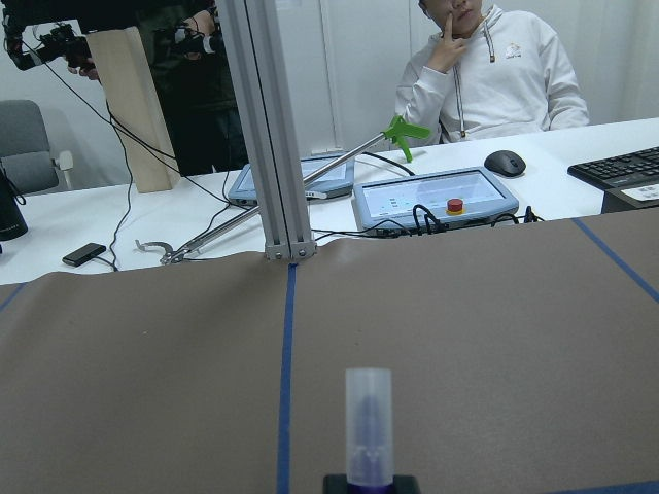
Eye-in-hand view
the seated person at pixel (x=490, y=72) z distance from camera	150cm.
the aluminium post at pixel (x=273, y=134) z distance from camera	57cm.
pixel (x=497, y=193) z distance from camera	94cm.
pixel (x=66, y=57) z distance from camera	115cm.
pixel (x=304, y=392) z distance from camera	45cm.
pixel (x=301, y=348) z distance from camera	50cm.
